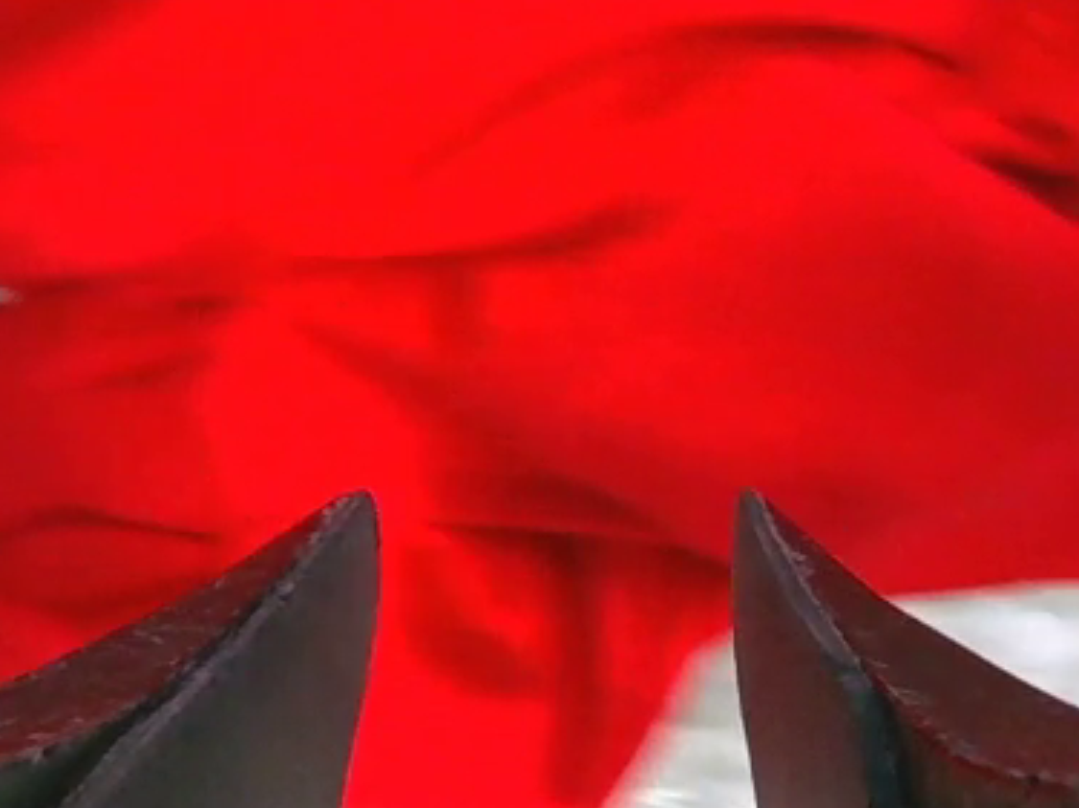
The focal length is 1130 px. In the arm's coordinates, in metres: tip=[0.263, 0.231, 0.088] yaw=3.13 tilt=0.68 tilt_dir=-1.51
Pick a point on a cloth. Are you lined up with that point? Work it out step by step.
Cloth: at (551, 136)
Where the gripper would land, going straight down: (580, 434)
Gap right in the image ≈ -0.006 m
Gap up in the image ≈ 0.052 m
Image right, in the arm's axes = (cos(yaw), sin(yaw)) = (cos(3.13), sin(3.13)) = (-1.000, 0.012)
Image up, in the arm's axes = (-sin(yaw), cos(yaw)) = (-0.012, -1.000)
Move = gap right * image right + gap up * image up = -0.006 * (-1.000, 0.012) + 0.052 * (-0.012, -1.000) = (0.005, -0.052) m
Target = tip + move = (0.263, 0.231) + (0.005, -0.052) = (0.268, 0.179) m
Length of the move = sqrt(0.005^2 + (-0.052)^2) = 0.052 m
Lined up (within 0.02 m)? 0.052 >= 0.02, so no
